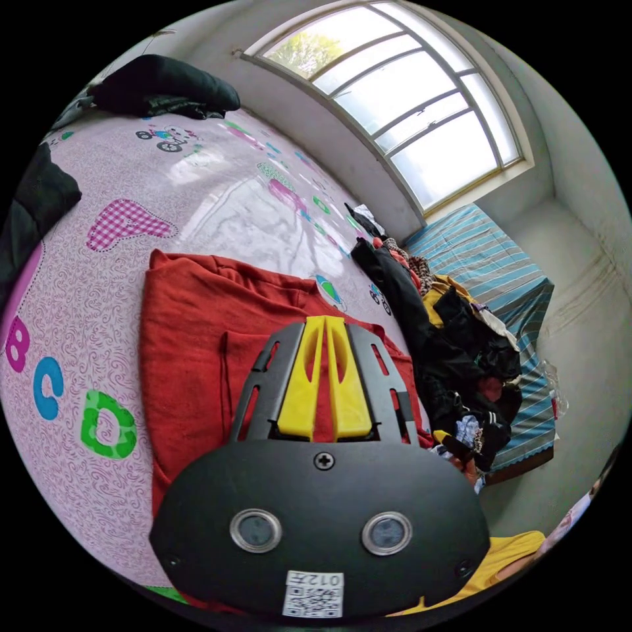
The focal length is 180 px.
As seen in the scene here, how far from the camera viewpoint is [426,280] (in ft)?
3.19

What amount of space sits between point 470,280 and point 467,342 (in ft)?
3.02

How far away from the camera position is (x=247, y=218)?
0.999 feet

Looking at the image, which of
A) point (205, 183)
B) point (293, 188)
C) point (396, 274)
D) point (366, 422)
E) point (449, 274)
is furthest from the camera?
point (449, 274)

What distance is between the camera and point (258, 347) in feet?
0.69

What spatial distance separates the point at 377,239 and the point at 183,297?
118.0 centimetres

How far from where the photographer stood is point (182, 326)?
153 mm

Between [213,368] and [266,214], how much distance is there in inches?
13.48

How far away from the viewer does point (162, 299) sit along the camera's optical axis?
0.14m

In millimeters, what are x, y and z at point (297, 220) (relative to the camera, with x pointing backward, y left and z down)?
(-461, 52, -276)

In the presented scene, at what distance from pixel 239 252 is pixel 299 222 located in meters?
0.28

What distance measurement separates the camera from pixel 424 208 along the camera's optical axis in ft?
6.65

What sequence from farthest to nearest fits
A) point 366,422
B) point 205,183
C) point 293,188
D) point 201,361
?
point 293,188, point 205,183, point 201,361, point 366,422

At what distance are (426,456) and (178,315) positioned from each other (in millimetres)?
211

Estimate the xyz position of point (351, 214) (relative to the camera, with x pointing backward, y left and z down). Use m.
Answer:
(-1.082, -0.224, -0.698)

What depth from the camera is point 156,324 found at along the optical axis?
13.2 cm

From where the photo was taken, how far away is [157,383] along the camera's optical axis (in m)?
0.12

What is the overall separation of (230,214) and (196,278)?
166 millimetres

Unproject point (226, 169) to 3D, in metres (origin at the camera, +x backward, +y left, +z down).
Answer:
(-0.325, 0.218, -0.368)

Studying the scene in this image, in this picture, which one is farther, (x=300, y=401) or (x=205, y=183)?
(x=205, y=183)

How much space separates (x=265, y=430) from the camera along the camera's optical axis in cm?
6.0

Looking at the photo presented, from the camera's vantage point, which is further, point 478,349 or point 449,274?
point 449,274

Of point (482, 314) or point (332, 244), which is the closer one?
point (332, 244)
